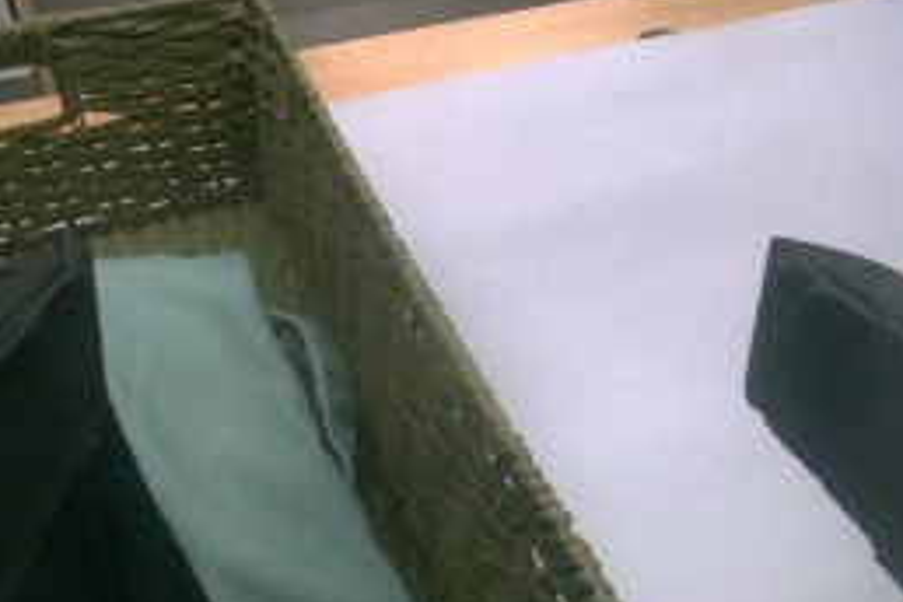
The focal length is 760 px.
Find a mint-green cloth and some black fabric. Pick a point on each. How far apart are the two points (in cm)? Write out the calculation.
Mint-green cloth: at (260, 509), depth: about 22.4 cm
Black fabric: at (113, 593), depth: about 21.0 cm
Offset in the image plane: about 4.3 cm
Depth offset = 22.4 - 21.0 = 1.4 cm
Straight-line distance = sqrt(offset in the image plane^2 + depth offset^2) = sqrt(4.3^2 + 1.4^2) = 4.5 cm
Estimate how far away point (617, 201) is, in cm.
41.5
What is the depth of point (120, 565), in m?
0.21
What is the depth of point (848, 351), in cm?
7.9
